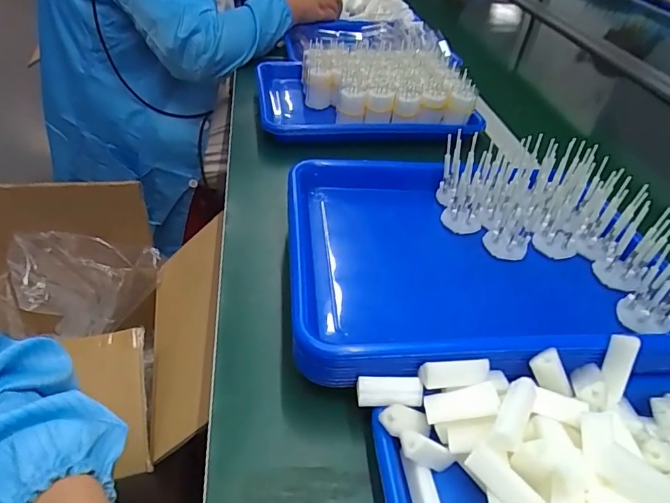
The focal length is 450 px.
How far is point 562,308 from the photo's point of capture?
1.392 ft

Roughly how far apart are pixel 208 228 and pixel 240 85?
0.298m

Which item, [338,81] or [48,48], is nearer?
[338,81]

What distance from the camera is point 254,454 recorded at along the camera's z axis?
0.318 meters

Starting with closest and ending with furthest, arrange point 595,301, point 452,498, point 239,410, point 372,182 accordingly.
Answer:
point 452,498, point 239,410, point 595,301, point 372,182

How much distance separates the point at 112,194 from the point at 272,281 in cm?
32.3

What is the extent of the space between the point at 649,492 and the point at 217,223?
1.908ft

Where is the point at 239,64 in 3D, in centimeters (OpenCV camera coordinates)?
(-17.9, -35.0, 84.1)

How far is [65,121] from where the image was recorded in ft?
3.295

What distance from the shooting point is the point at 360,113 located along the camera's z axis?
0.658 metres

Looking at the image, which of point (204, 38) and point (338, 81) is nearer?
point (338, 81)

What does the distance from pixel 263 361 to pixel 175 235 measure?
34.49 inches

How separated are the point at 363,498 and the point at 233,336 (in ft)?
0.556

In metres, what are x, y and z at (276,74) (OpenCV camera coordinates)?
(-0.103, -0.309, 0.791)

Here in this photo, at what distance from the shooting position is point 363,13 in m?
1.100

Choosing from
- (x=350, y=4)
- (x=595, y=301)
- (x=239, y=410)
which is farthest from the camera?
(x=350, y=4)

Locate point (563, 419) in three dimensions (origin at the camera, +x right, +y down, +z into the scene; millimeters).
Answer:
(151, 110, 307)

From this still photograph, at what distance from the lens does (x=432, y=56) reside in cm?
76.7

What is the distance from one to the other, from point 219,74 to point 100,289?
43.4 centimetres

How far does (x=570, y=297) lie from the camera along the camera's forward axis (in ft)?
1.399

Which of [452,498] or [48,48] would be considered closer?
[452,498]

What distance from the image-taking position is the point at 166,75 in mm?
940

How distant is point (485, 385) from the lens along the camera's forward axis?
1.034 ft
